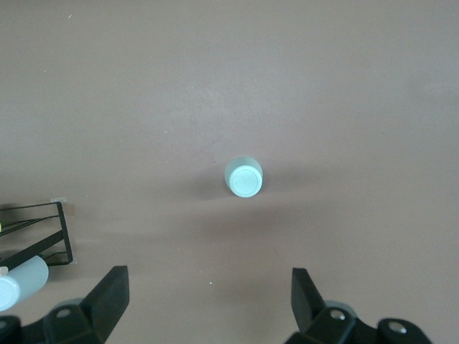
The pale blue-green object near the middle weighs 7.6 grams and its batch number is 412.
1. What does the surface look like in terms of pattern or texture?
It is plain and mostly smooth, with a few tiny pale specks.
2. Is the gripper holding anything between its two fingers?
No, nothing.
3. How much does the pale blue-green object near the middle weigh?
It weighs 7.6 grams.
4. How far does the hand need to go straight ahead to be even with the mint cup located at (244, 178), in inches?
12.2 inches
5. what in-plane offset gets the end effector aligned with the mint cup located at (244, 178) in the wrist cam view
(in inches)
1.4 inches to the right and 0.6 inches up
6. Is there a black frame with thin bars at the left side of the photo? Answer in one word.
Yes
